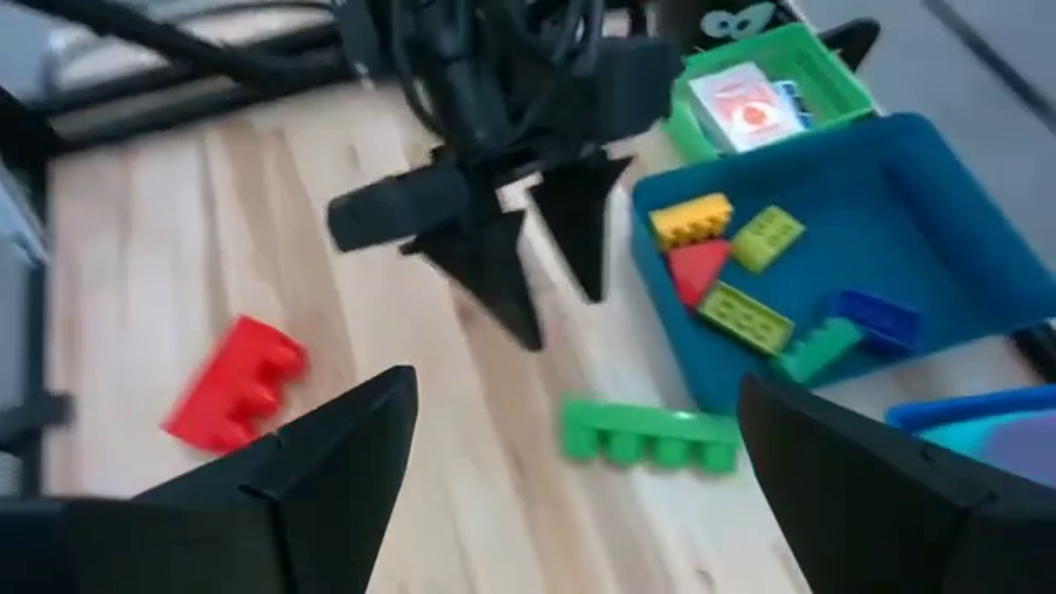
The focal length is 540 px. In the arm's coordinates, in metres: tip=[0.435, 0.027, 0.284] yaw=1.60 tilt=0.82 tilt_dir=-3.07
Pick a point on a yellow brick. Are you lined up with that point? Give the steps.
Yellow brick: at (690, 221)
Going straight down, the gripper lands at: (561, 515)
Error right in the picture ≈ 0.107 m
Error up in the picture ≈ 0.215 m
Picture right, in the arm's axes = (cos(yaw), sin(yaw)) = (cos(1.60), sin(1.60)) = (-0.029, 1.000)
Picture up, in the arm's axes = (-sin(yaw), cos(yaw)) = (-1.000, -0.029)
Move = error right * picture right + error up * picture up = 0.107 * (-0.029, 1.000) + 0.215 * (-1.000, -0.029) = (-0.218, 0.101) m
New position = tip + move = (0.435, 0.027) + (-0.218, 0.101) = (0.217, 0.128) m
Distance to move = sqrt((-0.218)^2 + 0.101^2) = 0.240 m
Lined up (within 0.02 m)? 0.240 >= 0.02, so no
